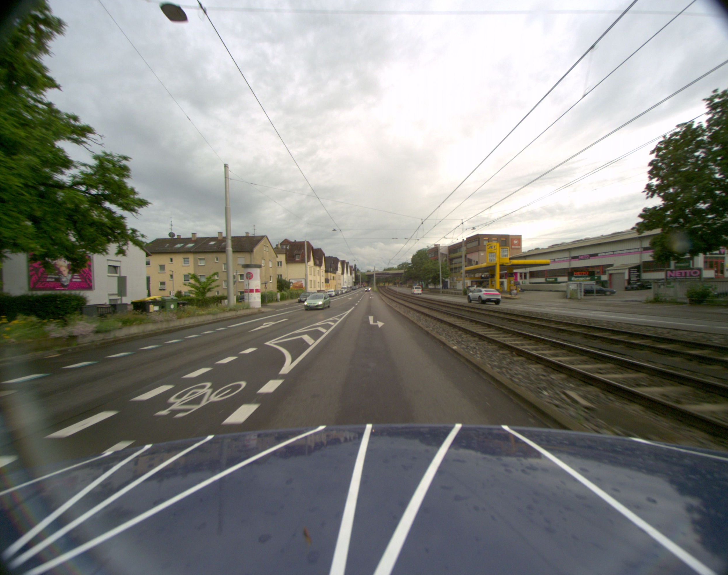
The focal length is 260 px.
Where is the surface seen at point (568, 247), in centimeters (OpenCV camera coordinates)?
(4585, -900, 5828)

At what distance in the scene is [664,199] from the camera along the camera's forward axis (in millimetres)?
15200

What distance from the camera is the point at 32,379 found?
602 cm

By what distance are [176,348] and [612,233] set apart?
250ft

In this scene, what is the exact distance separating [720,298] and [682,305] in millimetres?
5505

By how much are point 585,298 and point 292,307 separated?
1325 inches

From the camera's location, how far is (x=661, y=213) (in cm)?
1494

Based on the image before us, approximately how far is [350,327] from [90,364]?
26.8 ft

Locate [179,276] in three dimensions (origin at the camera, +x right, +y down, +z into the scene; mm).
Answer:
(-29448, -1751, 42869)

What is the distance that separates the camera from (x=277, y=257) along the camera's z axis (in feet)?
167

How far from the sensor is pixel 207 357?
741cm

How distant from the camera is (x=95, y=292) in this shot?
20.1 metres

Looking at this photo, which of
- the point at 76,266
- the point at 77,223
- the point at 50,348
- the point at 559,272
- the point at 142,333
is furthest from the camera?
the point at 559,272

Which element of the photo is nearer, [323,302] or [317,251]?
[323,302]

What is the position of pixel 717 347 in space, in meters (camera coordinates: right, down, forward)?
(9.32, 1.60, 6.73)

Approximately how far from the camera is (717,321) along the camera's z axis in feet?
40.9

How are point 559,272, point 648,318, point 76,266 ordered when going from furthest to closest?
point 559,272, point 76,266, point 648,318

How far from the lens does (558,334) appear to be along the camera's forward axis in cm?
951

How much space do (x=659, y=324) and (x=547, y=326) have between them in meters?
5.24

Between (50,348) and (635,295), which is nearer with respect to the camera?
(50,348)

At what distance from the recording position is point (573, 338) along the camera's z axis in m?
8.81

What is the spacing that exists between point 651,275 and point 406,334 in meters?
57.3

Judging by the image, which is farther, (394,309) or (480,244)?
(480,244)
